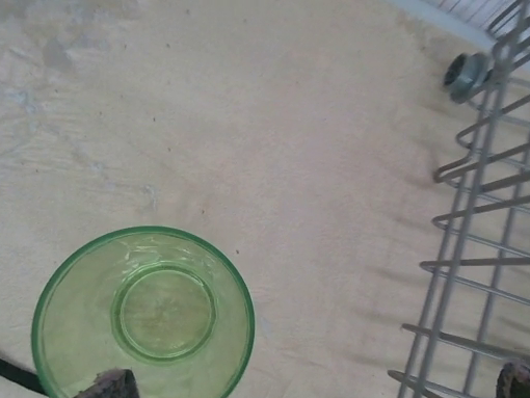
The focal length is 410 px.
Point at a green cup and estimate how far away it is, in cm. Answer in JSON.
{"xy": [147, 300], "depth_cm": 24.5}
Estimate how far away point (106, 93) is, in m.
0.248
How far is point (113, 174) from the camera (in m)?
0.245
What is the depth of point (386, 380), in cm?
28.1
